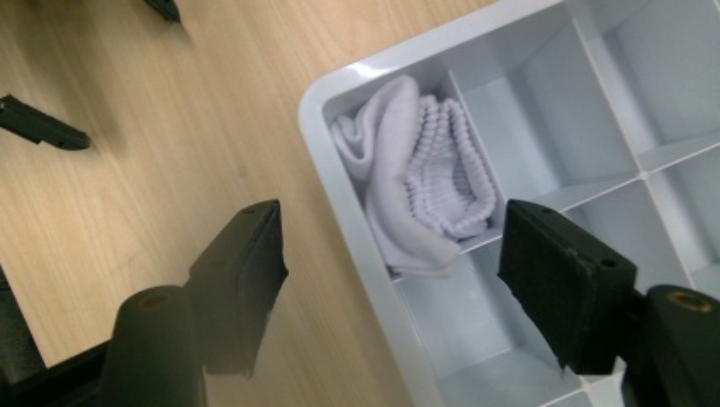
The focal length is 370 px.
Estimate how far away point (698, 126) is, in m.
0.194
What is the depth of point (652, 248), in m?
0.176
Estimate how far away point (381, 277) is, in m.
0.136
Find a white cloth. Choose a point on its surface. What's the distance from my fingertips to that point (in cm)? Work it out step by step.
Where the fingertips would meet: at (388, 224), depth ~ 11.2 cm
White cloth: at (406, 148), depth ~ 14.8 cm
Ahead = object depth - fingertip depth = 14.8 - 11.2 = 3.6 cm
Right of the fingertips ~ 1.0 cm
Down from the fingertips ~ -2.9 cm
Total distance = sqrt(ahead**2 + right**2 + down**2) = sqrt(3.6**2 + 1.0**2 + (-2.9)**2) = 4.7 cm
